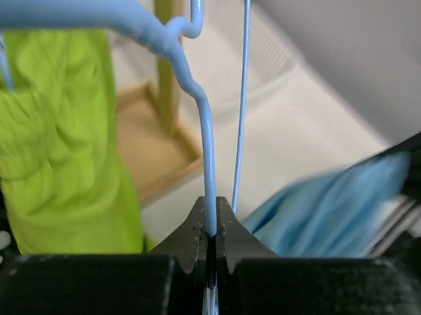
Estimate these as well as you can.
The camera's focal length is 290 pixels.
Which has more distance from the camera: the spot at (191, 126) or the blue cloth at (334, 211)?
the spot at (191, 126)

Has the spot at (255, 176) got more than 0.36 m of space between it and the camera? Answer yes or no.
yes

